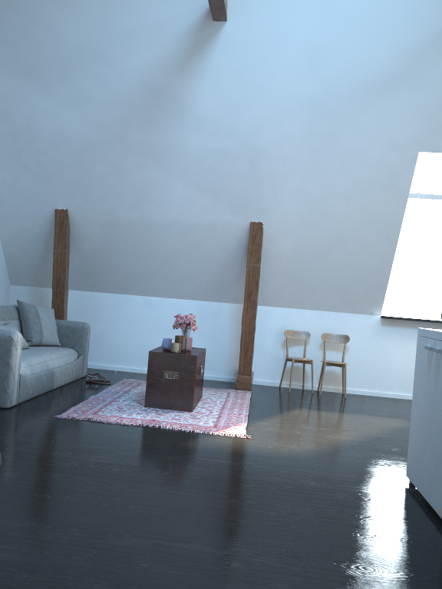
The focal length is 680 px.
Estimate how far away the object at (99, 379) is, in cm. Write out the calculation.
Opposite edges: (85, 380), (110, 381)
True span ≈ 25.7 cm
Apparent span = sqrt((110 - 85)^2 + (381 - 380)^2) = 25 px
Distance from the camera = focal length * true span / apparent span = 680 * 25.7 / 25 = 699.0 cm
